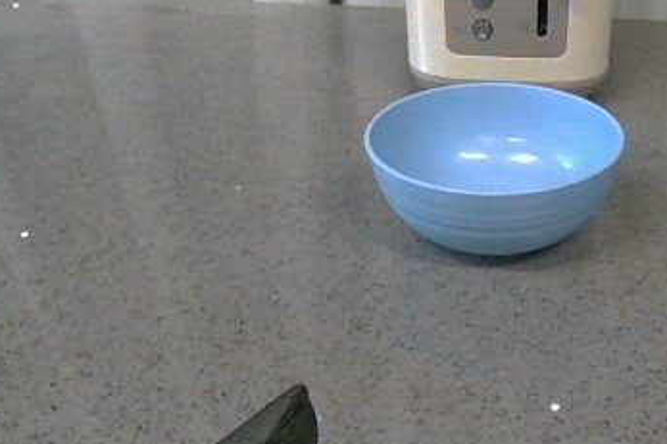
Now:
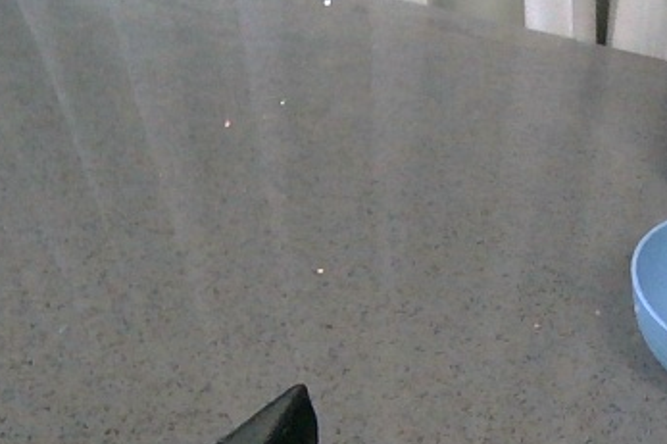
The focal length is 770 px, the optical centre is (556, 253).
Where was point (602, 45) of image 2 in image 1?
[336, 4]
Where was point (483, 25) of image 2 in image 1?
[204, 5]
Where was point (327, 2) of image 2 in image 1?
[16, 6]
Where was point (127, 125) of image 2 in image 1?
out of view
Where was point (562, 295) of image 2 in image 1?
[312, 206]
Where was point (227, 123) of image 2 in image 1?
out of view
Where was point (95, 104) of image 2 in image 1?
out of view
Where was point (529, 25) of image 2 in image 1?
out of view
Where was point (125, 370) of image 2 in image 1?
out of view
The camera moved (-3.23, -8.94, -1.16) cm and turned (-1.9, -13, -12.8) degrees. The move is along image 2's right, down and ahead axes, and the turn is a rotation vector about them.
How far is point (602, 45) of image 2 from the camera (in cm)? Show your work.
In image 1: (336, 4)
Lens distortion: small
Corrected for the turn = (336, 4) rotated by (1.9, 13, 12.8) degrees = (575, -39)
Disparity in y = -39 - 45 = -84 px
Pixels from centre = -39 - 253 = -292 px
Depth = (focal length · move down - pixels from centre · move ahead) / disparity = (770 · (-8.94) - (-292) · (-1.16)) / (-84) = (-6883.8 - 338.72) / (-84) = -7222.52 / (-84) = 86.0 cm
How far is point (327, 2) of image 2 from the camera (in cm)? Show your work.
In image 1: (16, 6)
Lens distortion: too large to triangulate
Depth by eye ≈ 88.6 cm
